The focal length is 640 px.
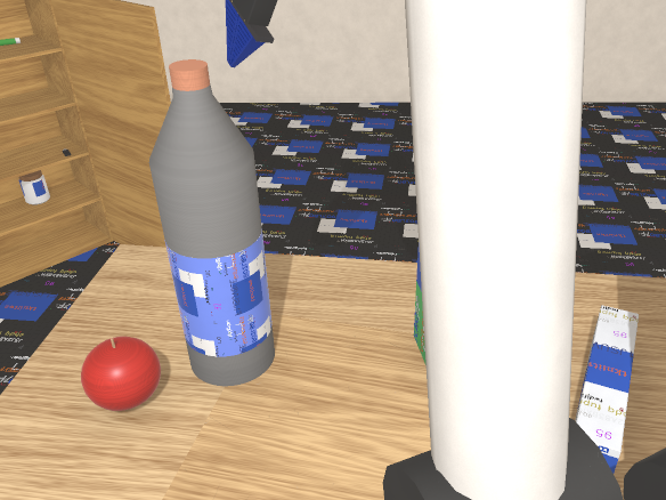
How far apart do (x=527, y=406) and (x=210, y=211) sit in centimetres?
35.2

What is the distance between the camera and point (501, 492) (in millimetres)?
279

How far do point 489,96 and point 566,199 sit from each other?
52mm

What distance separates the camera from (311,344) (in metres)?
0.704

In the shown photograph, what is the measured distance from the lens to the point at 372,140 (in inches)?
115.43

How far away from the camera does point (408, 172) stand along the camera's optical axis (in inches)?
104.48

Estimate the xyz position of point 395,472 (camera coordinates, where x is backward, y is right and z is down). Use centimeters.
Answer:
(-32.0, 3.1, 11.1)

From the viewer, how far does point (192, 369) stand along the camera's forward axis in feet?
2.215

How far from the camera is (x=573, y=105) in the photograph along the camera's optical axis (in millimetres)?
225

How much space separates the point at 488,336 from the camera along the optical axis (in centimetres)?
25.1

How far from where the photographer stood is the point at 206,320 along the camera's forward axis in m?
0.609

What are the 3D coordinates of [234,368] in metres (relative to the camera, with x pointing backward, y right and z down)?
(-0.643, -0.097, 0.117)

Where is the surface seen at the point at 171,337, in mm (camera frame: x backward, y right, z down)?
(-723, -178, 96)

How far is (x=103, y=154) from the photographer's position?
2048 mm

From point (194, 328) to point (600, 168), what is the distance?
242.4 centimetres
